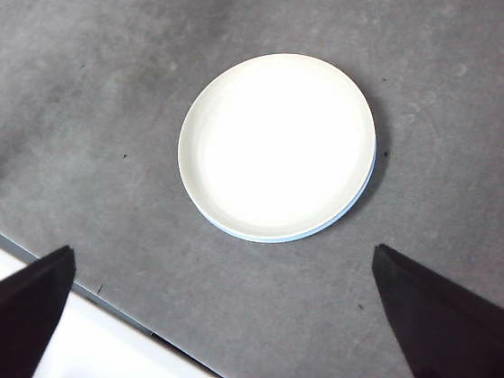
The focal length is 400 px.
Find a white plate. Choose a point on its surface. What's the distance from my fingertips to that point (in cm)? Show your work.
Where the fingertips would meet: at (227, 258), depth ≈ 12.3 cm
White plate: at (277, 147), depth ≈ 43.7 cm
Ahead = object depth - fingertip depth = 43.7 - 12.3 = 31.4 cm
Right of the fingertips ≈ 5.7 cm
Down from the fingertips ≈ -4.4 cm
Straight-line distance = √(ahead² + right² + down²) = √(31.4² + 5.7² + (-4.4)²) = 32.2 cm
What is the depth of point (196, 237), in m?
0.431
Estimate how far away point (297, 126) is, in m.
0.439
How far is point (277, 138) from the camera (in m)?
0.440
